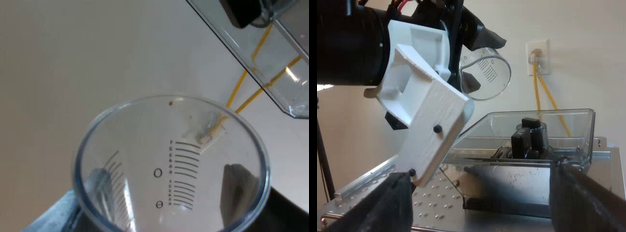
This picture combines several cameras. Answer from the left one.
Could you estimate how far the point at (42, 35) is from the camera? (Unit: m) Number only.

0.889

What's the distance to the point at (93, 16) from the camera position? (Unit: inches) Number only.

34.6

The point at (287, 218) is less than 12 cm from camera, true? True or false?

true

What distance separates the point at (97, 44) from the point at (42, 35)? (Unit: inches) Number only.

6.6

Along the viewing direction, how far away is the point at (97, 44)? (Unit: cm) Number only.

88.1

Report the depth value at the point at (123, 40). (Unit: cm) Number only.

87.9

